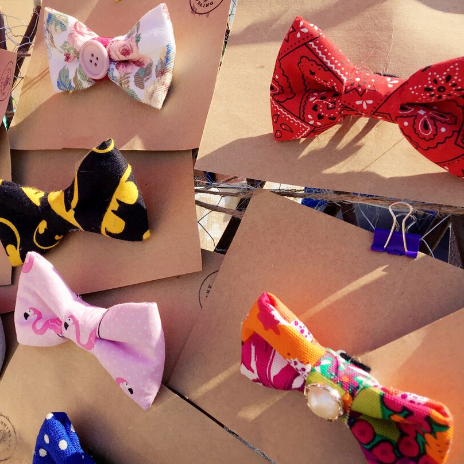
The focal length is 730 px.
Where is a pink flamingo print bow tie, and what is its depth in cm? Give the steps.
Position in the image: (92, 329)
Opposite edges: (20, 286), (162, 370)
Size in the image = √((162 − 20)² + (370 − 286)²) = 165 px
Physical size ≈ 10.8 cm
Distance from the camera = focal length × physical size ÷ size in the image = 730 × 10.8 ÷ 165 = 47.8 cm
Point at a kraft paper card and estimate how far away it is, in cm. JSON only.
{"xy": [107, 98], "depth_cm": 51.7}
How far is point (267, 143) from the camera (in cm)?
44.3
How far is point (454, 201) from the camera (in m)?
0.40
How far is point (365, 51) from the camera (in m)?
0.44
